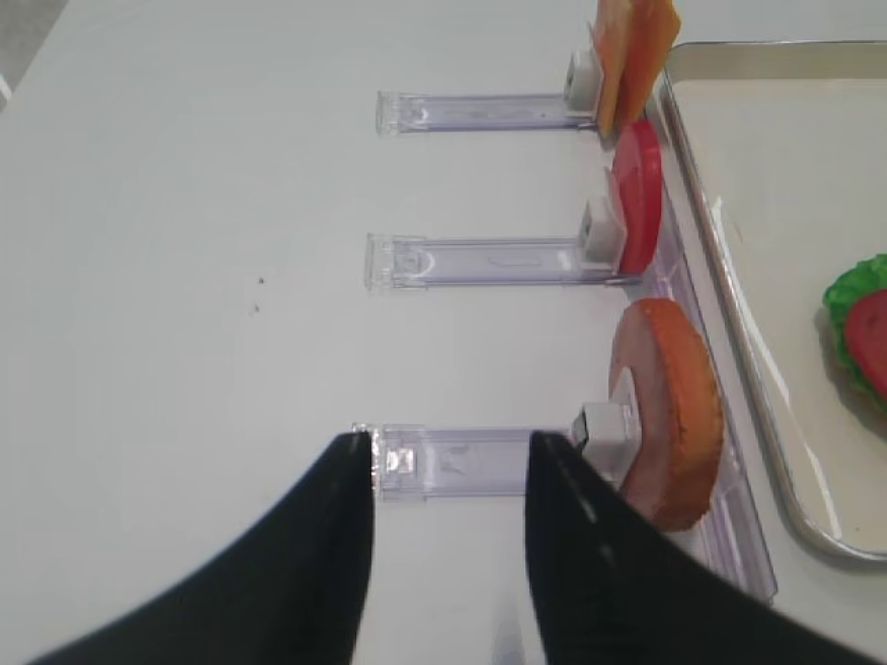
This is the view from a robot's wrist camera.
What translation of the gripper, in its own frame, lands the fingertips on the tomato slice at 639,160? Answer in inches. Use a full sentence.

Getting the fingertips onto the tomato slice at 639,160 requires moving 3.9 inches to the right, 0.5 inches up and 9.6 inches forward.

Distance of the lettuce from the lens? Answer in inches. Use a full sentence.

Seen from the camera, the lettuce lies at a depth of 14.4 inches.

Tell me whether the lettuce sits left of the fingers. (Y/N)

N

